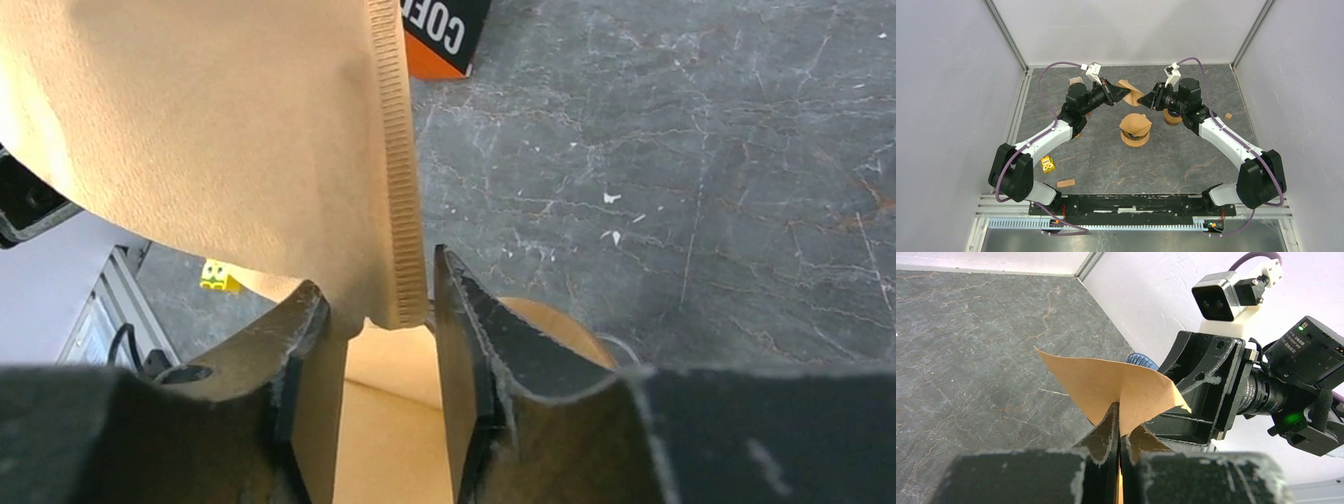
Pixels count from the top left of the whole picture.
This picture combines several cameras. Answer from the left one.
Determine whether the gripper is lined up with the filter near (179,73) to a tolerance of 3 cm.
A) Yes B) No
B

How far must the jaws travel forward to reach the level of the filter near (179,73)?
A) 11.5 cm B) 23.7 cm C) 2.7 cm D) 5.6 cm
C

